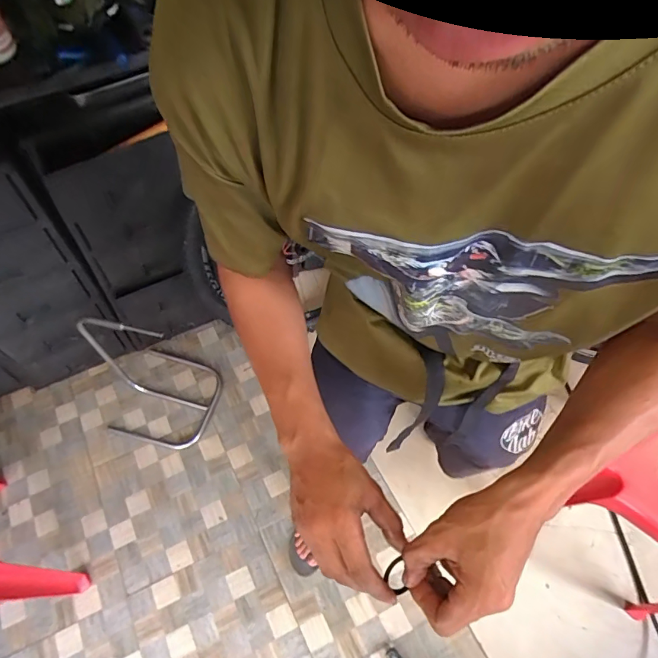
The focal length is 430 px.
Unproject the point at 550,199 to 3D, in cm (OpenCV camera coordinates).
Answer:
(11.0, -6.3, 24.0)

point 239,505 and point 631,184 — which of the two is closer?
point 631,184

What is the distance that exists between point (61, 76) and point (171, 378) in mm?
900

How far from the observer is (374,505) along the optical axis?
1.298ft

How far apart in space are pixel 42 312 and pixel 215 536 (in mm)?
829

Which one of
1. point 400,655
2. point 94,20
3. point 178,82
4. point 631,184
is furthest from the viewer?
point 400,655

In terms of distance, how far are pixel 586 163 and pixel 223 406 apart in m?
1.32

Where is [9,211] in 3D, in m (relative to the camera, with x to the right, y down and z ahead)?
(-0.728, -0.263, 0.949)

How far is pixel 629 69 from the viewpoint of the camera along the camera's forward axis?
187 millimetres

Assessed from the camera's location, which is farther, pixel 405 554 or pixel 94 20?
pixel 94 20

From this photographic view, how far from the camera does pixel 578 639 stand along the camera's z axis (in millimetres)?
1112

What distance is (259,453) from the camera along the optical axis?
131.1cm

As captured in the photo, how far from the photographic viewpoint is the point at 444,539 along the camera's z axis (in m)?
0.35

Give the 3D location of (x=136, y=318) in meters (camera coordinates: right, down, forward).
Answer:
(-0.621, -0.030, 1.341)

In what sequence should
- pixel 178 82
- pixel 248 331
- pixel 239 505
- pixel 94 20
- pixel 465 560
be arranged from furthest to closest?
pixel 239 505, pixel 94 20, pixel 248 331, pixel 465 560, pixel 178 82

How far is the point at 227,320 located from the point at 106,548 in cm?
76.3

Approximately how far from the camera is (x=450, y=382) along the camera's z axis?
0.55 metres

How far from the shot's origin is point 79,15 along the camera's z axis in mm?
841

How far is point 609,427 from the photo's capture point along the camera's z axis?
0.36 meters

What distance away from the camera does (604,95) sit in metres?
0.20

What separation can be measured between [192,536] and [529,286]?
118.6 cm

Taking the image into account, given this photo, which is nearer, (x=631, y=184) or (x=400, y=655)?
(x=631, y=184)

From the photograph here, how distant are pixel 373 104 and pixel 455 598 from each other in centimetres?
34.4
